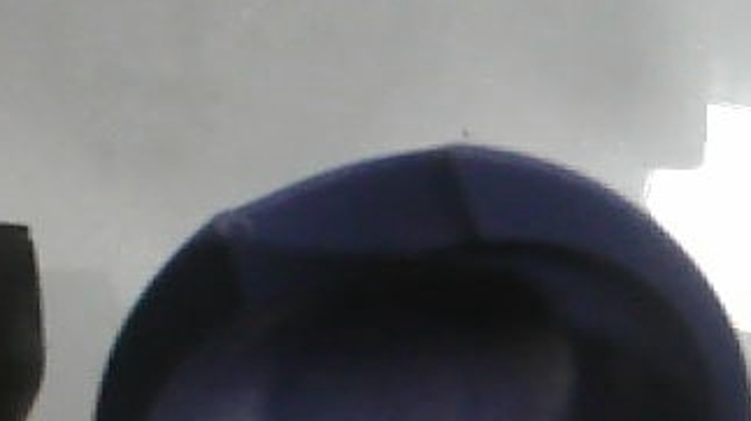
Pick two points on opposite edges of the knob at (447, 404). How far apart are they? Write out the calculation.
Physical size ~ 6.0 cm
Edges: (98, 404), (749, 404)
Size in the image = 749 - 98 = 651 px
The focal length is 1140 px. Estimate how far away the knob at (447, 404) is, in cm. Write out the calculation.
Distance = focal length * physical size / size in the image = 1140 * 6.0 / 651 = 10.5 cm
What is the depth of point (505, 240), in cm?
10.4
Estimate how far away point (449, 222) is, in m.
0.103
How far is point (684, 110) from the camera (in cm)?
16.2
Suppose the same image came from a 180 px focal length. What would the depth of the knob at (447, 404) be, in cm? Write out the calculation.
Distance = focal length * physical size / size in the image = 180 * 6.0 / 651 = 1.7 cm
